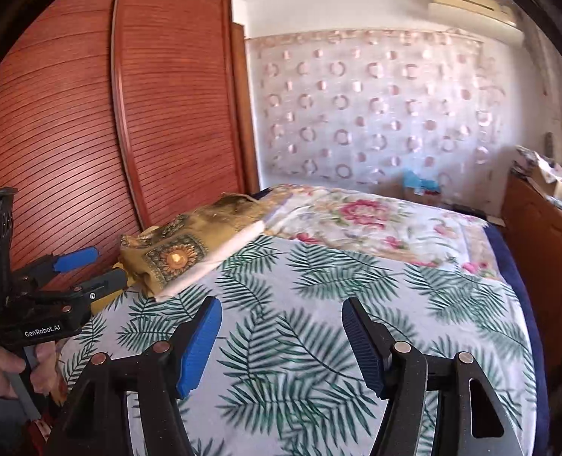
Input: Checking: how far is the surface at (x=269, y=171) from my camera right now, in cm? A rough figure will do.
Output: About 234 cm.
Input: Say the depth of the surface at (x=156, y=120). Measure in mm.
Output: Somewhere near 819 mm.
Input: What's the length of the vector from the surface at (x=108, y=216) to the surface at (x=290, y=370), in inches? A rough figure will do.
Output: About 35 in, straight-line.
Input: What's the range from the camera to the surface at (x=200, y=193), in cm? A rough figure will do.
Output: Depth: 113 cm.
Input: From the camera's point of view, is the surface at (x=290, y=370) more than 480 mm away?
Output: no
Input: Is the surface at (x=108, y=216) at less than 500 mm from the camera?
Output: no
